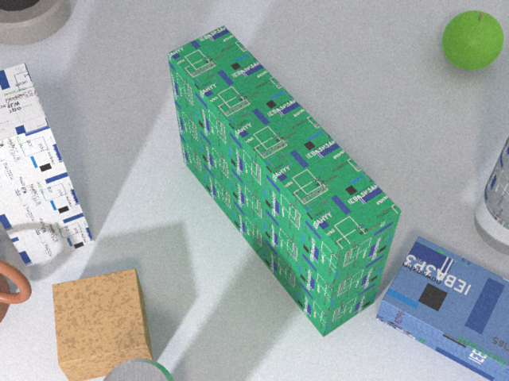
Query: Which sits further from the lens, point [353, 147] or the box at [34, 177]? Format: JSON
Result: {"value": "point [353, 147]"}
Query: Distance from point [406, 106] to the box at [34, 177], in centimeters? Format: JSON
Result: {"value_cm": 40.9}
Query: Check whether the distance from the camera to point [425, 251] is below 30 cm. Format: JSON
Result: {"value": false}
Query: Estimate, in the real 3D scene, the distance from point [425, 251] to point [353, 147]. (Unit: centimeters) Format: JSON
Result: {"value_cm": 15.9}
